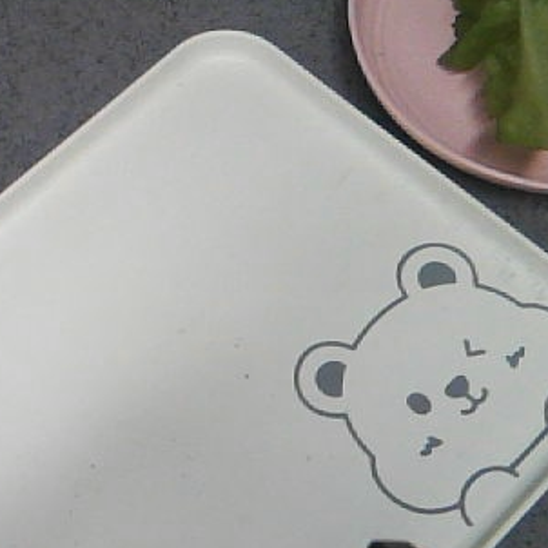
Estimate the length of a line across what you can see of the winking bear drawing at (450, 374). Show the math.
Real size ≈ 10.0 cm
Endpoints: (368, 457), (522, 303)
Size in pixels = √((522 − 368)² + (457 − 303)²) = 218 px
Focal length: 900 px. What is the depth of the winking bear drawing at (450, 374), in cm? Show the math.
Depth = focal length × real size ÷ size in pixels = 900 × 10.0 ÷ 218 = 41.3 cm
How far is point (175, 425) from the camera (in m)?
0.39
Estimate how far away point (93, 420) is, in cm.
39.4
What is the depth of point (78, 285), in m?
0.42
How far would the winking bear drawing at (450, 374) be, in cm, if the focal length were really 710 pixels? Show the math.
Depth = focal length × real size ÷ size in pixels = 710 × 10.0 ÷ 218 = 32.6 cm
